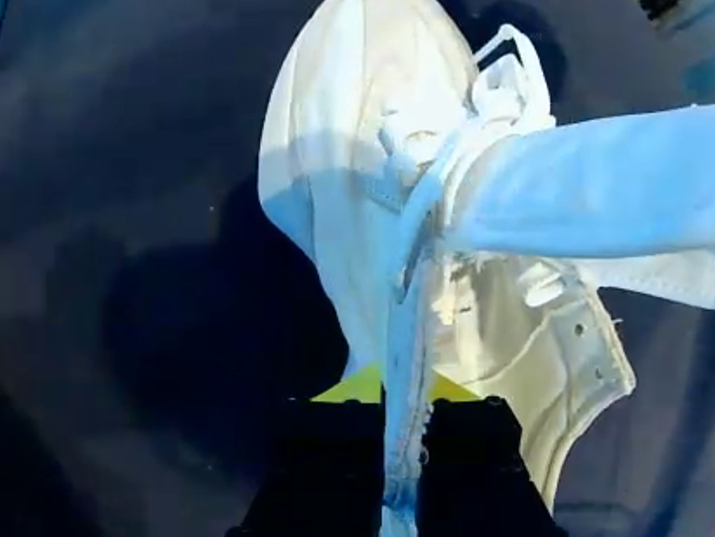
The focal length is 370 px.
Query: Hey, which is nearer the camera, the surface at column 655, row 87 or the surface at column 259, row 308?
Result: surface at column 259, row 308
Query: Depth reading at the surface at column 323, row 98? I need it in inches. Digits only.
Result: 4.6
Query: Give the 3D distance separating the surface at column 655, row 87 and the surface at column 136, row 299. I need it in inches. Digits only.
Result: 17.9
